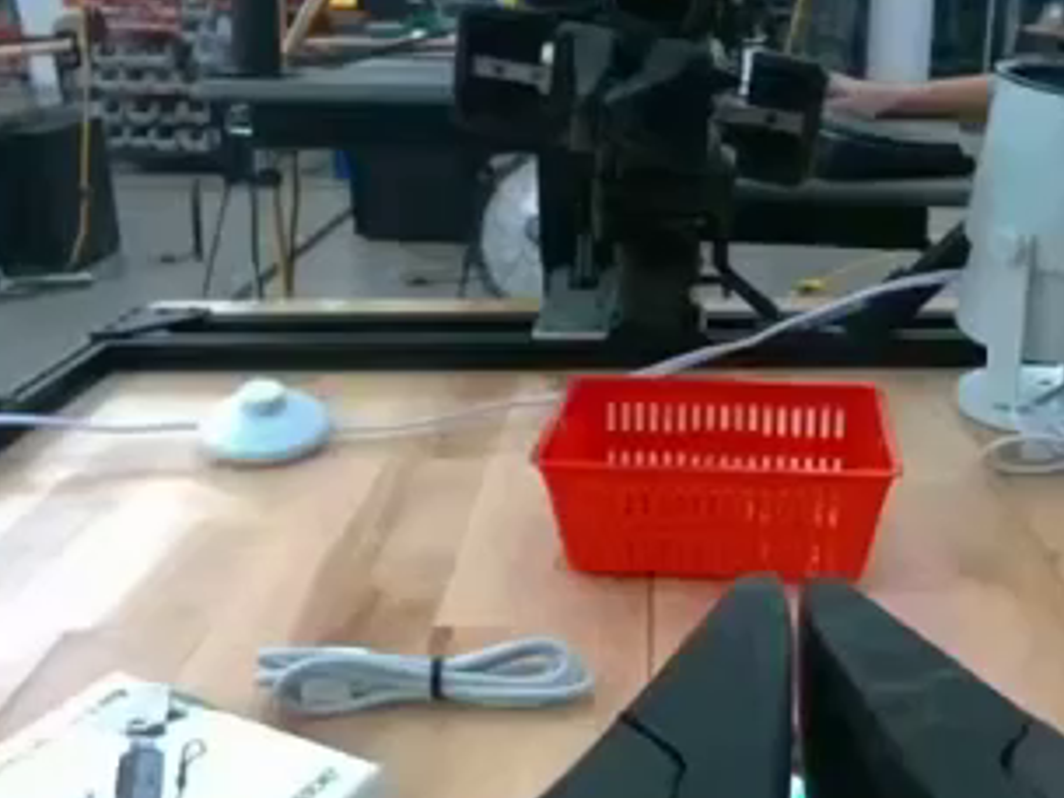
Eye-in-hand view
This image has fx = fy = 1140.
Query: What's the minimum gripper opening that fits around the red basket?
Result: I'd say 15 cm.
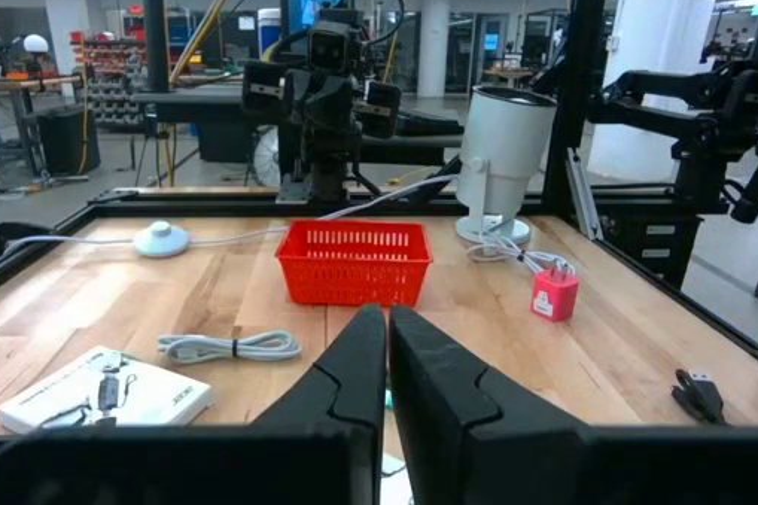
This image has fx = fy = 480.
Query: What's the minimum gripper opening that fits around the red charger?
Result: I'd say 4 cm.
